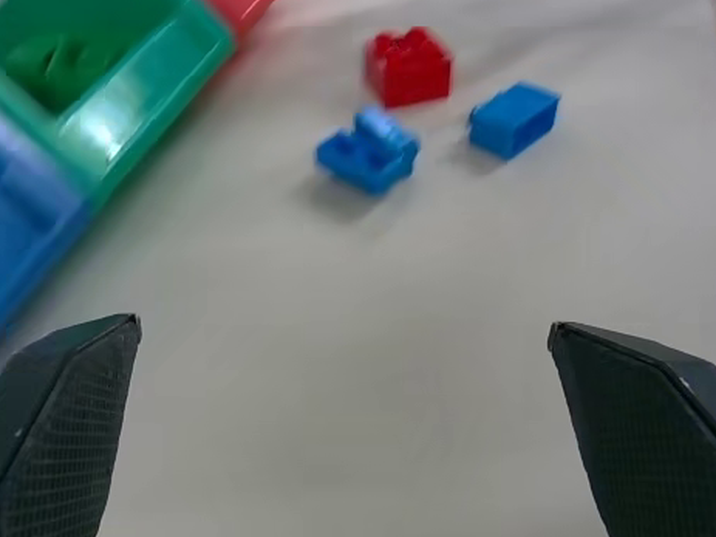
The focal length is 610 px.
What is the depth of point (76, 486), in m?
0.07
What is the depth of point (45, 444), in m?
0.07
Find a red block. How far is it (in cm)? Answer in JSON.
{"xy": [407, 67], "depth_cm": 26.9}
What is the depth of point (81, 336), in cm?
8.3
